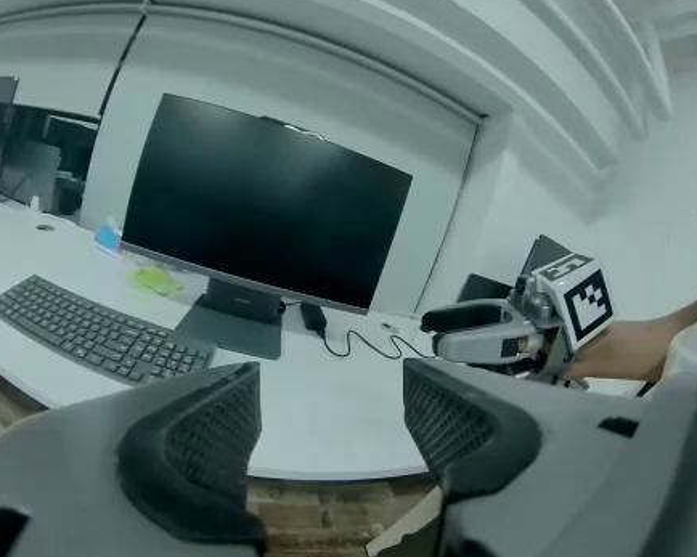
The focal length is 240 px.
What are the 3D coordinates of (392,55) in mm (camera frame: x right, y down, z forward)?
(204, -929, 764)

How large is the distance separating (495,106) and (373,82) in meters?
0.59

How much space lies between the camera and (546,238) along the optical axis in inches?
22.14

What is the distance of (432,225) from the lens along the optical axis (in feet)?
3.78

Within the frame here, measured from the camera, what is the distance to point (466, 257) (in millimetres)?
1046

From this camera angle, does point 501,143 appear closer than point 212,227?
No

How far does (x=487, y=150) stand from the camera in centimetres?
98.1

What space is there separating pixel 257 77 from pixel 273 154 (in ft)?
2.37

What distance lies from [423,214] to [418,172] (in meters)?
0.20

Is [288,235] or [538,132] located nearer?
[288,235]

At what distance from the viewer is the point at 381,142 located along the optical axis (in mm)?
956

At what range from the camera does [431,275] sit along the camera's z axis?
4.077 feet

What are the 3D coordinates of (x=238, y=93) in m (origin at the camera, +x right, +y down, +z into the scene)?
(-0.446, -0.747, 0.757)

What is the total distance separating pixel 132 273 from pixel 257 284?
38.6cm

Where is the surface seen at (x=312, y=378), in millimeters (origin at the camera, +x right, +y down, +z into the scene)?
(-68, 196, 460)

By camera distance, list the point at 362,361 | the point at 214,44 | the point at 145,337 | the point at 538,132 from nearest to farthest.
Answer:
the point at 145,337 < the point at 362,361 < the point at 214,44 < the point at 538,132

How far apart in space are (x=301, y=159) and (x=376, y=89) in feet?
2.57

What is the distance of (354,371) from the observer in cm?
52.6

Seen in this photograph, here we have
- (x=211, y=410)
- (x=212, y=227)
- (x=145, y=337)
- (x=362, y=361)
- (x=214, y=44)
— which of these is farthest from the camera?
(x=214, y=44)

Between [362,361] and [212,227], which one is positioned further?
[362,361]

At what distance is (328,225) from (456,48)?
0.99 metres

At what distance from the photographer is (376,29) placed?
0.64 m

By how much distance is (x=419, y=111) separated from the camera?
3.097ft
